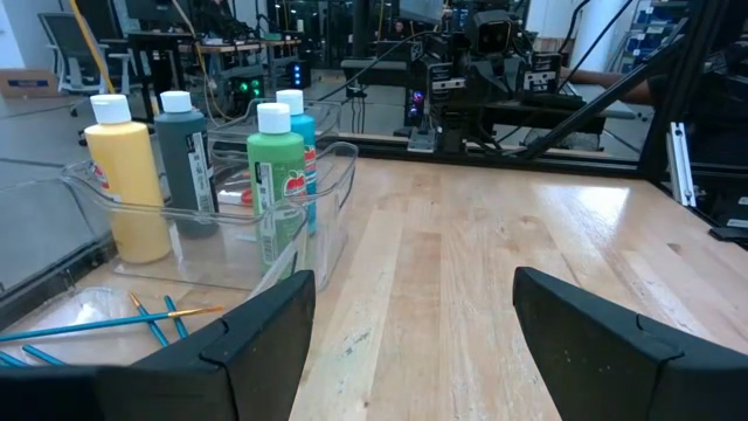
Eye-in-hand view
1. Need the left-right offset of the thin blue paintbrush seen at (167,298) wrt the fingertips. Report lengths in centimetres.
20.1 centimetres left, more or less.
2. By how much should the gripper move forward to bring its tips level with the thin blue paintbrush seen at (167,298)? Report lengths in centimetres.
19.7 centimetres or so.
